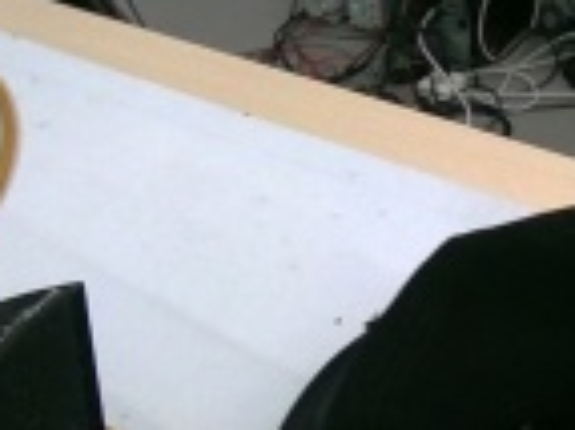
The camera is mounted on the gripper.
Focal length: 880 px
Between the spot at (x=436, y=415) and the spot at (x=46, y=174), the one lying at greater depth is the spot at (x=46, y=174).
The Euclidean distance from the spot at (x=556, y=122) to the spot at (x=424, y=186) measures 122 cm.
Comparing the spot at (x=556, y=122) with the spot at (x=343, y=271), the nearer to the camera is the spot at (x=343, y=271).
A string stretched from the spot at (x=178, y=291) to the spot at (x=46, y=174) would measure 13 cm.
The camera's distance to the spot at (x=178, y=34) comes out to 199 cm.
The camera depth at the spot at (x=424, y=186) is 46 cm.
The distance of the spot at (x=436, y=415) from the spot at (x=178, y=34) is about 188 cm.
Seen from the camera, the spot at (x=178, y=291) lies at a depth of 42 cm.
